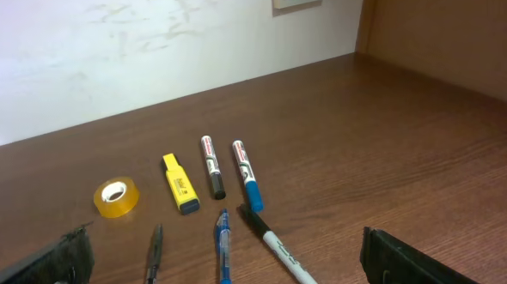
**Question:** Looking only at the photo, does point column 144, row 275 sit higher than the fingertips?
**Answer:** No.

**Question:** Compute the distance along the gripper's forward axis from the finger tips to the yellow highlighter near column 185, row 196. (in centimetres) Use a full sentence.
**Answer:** The approach-axis offset between the TCP and the yellow highlighter near column 185, row 196 is 20.7 centimetres.

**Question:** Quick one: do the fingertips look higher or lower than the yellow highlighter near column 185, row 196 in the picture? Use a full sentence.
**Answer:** In the picture, the fingertips appear lower than the yellow highlighter near column 185, row 196.

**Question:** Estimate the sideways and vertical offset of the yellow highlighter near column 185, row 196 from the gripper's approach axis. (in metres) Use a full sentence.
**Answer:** Aligning the claw with the yellow highlighter near column 185, row 196 in the gripper's own frame takes 0.055 metres to the left and 0.130 metres down.

